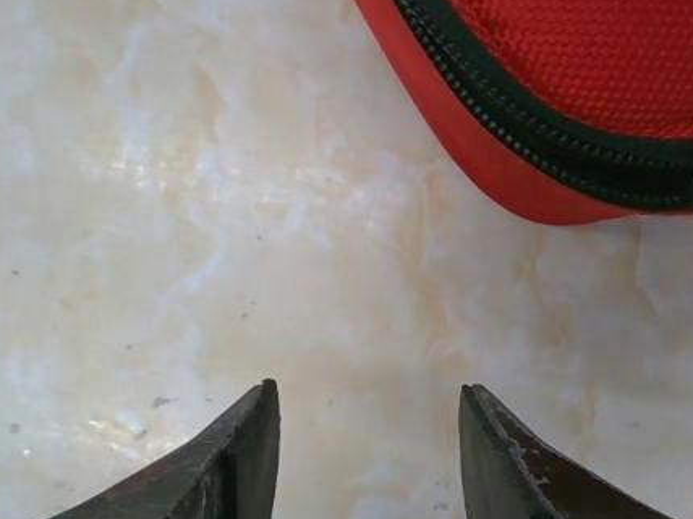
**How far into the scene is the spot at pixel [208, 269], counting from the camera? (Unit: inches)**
8.1 in

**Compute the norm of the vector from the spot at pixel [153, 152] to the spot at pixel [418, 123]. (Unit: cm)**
7.6 cm

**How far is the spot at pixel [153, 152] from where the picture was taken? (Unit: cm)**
20.6 cm

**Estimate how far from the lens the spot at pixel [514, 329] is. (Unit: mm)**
196 mm

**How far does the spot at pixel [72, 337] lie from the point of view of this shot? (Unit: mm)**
209 mm

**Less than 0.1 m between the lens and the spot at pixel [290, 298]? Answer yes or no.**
no

